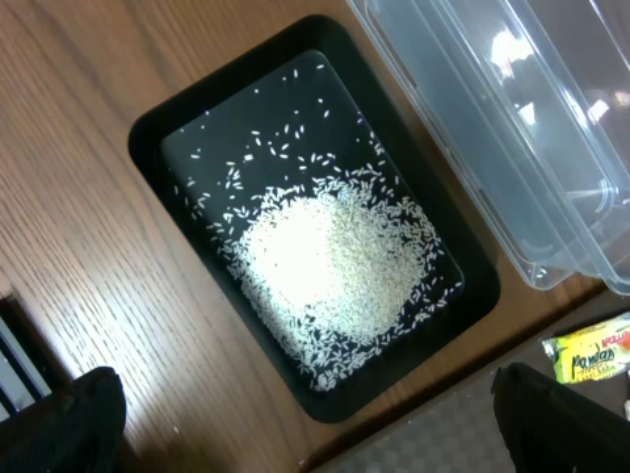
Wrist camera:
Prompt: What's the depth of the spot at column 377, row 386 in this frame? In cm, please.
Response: ~36.0 centimetres

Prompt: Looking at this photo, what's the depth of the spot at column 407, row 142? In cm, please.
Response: ~36.2 centimetres

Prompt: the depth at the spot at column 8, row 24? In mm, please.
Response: ~318 millimetres

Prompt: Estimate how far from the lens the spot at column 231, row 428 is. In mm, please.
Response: ~347 millimetres

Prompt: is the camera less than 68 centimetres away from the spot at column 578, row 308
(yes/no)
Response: Yes

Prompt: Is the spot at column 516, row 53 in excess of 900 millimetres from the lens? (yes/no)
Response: No

